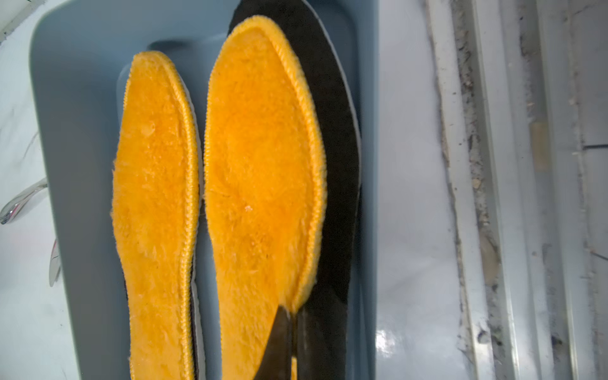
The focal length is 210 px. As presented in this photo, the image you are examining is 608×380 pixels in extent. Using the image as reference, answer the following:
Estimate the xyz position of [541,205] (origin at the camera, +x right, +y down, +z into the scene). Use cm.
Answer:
(10.7, 0.6, 9.2)

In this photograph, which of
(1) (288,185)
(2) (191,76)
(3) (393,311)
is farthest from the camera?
(2) (191,76)

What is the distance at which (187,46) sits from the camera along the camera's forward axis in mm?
130

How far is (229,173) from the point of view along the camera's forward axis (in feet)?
0.349

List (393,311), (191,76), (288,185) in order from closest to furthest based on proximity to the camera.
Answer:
(288,185) → (393,311) → (191,76)

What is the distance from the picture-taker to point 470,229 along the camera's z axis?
9.7 cm

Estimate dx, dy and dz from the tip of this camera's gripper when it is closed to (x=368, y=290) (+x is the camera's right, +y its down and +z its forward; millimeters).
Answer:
(36, -3, 12)

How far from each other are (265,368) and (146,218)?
11.7 centimetres

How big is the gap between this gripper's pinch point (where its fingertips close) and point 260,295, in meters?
0.018

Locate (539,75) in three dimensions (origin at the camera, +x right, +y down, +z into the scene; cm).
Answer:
(10.1, -4.4, 8.8)

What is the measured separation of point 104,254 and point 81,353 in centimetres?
6.0

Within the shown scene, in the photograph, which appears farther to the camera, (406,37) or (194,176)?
(194,176)

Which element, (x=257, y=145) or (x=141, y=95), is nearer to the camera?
(x=257, y=145)

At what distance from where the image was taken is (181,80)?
117 mm

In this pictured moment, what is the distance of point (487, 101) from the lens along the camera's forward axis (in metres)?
0.094

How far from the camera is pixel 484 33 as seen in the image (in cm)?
9.2

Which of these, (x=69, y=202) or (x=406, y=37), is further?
(x=69, y=202)

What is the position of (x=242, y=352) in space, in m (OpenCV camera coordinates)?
(-0.027, 0.075, 0.105)

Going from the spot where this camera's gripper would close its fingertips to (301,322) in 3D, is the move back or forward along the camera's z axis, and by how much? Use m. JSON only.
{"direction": "back", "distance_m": 0.017}

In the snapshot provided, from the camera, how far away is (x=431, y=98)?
9.5cm

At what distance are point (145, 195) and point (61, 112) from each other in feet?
0.244

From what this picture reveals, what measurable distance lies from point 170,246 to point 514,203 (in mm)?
178

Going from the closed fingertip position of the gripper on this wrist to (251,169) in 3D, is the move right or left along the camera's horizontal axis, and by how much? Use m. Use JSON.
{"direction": "left", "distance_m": 0.021}

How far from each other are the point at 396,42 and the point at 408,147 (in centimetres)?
4.5

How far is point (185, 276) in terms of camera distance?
5.06 inches

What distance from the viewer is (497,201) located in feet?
0.312

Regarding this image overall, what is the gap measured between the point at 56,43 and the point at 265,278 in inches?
6.93
